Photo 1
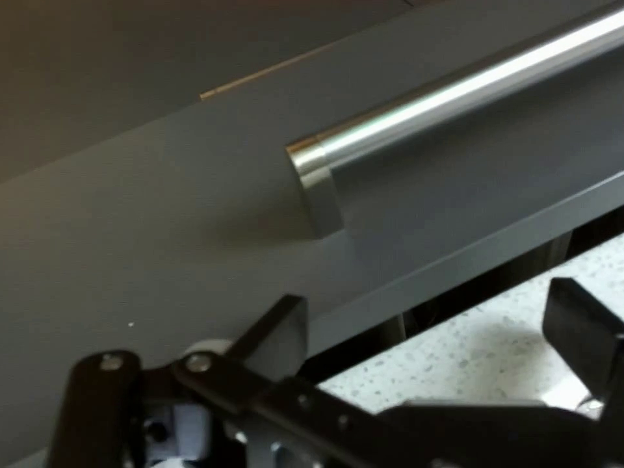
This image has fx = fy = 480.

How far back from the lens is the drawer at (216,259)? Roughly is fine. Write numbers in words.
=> nineteen centimetres
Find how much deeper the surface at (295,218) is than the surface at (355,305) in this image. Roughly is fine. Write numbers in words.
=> three centimetres
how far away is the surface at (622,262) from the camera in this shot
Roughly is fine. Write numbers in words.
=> eighteen centimetres
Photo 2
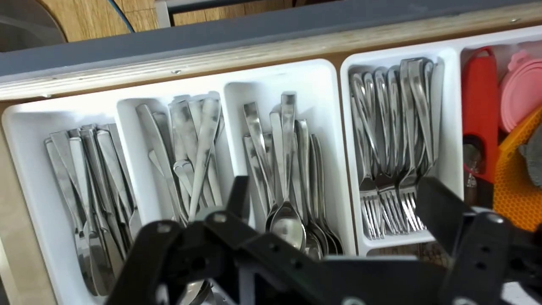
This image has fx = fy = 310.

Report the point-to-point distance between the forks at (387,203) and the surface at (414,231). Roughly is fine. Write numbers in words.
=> five centimetres
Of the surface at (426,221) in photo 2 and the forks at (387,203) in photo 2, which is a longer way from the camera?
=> the forks at (387,203) in photo 2
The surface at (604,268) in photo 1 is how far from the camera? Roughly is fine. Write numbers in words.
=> eighteen centimetres
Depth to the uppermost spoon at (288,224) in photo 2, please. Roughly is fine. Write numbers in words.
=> thirty-seven centimetres
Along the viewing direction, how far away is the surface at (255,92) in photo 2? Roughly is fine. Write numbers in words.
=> thirty-seven centimetres
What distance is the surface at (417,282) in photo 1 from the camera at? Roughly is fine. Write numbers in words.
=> seventeen centimetres
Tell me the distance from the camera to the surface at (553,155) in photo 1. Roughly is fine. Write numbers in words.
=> nineteen centimetres
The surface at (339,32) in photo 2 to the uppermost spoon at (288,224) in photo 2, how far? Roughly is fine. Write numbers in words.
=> twenty-two centimetres
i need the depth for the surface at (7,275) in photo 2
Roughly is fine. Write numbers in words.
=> thirty-three centimetres
